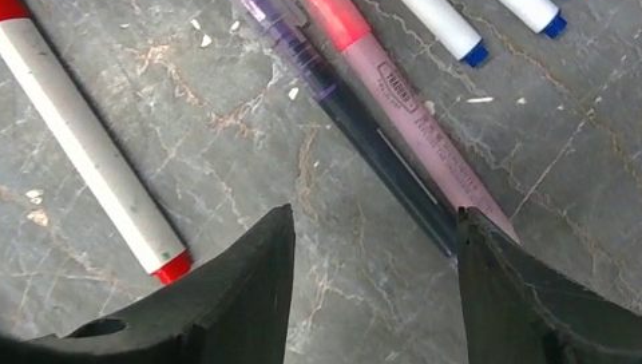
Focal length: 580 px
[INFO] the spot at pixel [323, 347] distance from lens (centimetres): 20
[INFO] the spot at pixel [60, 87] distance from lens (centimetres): 18
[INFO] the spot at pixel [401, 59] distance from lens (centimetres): 18
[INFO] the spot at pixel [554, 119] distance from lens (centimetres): 18
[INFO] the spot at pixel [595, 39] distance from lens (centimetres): 17
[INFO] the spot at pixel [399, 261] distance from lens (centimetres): 19
